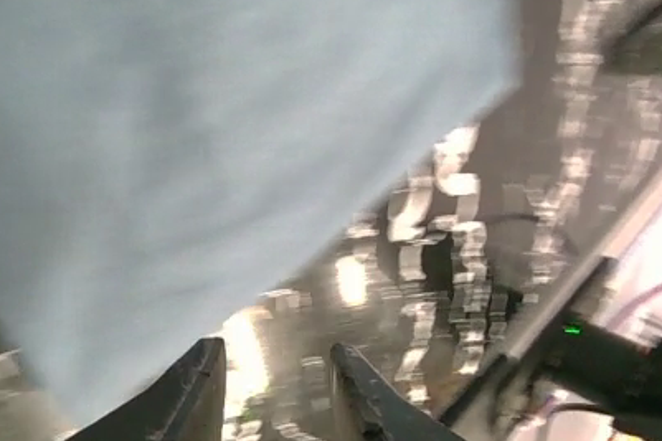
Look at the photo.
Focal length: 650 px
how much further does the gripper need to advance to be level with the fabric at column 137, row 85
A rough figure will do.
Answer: 7 cm.
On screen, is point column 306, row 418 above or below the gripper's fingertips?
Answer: In the photo, point column 306, row 418 is below the gripper's fingertips.
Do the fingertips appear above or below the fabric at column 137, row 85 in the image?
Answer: The fingertips appear below the fabric at column 137, row 85 in the image.
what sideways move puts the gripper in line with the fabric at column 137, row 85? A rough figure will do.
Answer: Just about 4 cm to the left.
